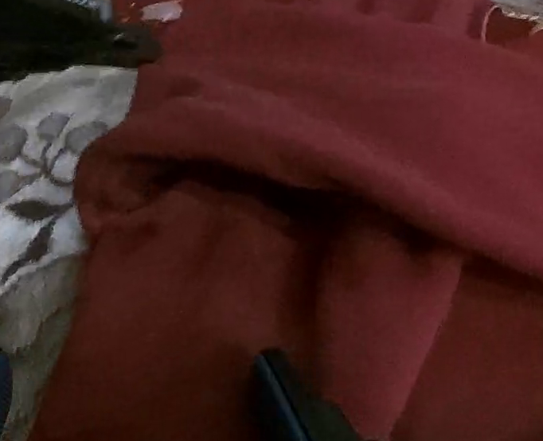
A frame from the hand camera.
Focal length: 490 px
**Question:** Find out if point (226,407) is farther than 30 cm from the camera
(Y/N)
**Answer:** N

